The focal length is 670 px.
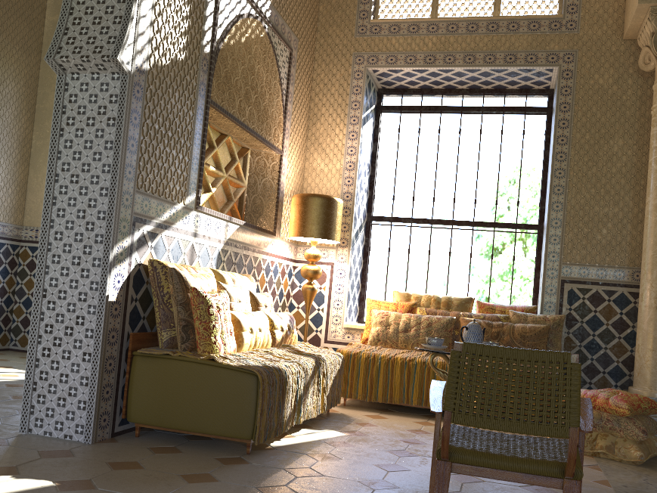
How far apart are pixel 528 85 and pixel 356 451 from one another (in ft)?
22.5

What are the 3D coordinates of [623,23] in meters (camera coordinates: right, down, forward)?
(4.13, -3.11, 9.51)

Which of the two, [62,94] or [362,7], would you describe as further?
[362,7]

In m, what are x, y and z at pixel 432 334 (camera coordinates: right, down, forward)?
(1.40, 1.19, 8.96)

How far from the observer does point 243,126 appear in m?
8.06

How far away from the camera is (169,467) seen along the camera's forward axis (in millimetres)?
4959

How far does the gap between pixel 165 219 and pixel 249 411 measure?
2.09m

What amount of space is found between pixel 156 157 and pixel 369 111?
5274 mm

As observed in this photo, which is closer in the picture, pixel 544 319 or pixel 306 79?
pixel 544 319

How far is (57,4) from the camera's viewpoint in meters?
12.0

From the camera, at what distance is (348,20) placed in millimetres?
10581

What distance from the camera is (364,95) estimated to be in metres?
10.4

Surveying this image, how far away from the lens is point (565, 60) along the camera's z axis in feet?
31.7

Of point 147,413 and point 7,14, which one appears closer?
point 147,413

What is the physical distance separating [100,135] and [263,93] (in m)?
3.32

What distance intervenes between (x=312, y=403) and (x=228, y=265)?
2.03 m

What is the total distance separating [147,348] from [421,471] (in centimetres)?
260

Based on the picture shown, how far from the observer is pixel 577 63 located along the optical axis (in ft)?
31.5

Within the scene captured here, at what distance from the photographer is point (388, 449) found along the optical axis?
6.27 metres

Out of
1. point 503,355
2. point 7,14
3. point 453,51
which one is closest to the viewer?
point 503,355

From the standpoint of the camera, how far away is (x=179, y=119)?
661 cm

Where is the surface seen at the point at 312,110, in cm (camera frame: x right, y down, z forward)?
(-25, -213, 1058)

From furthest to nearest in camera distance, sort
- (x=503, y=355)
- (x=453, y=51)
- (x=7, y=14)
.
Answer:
(x=7, y=14) → (x=453, y=51) → (x=503, y=355)
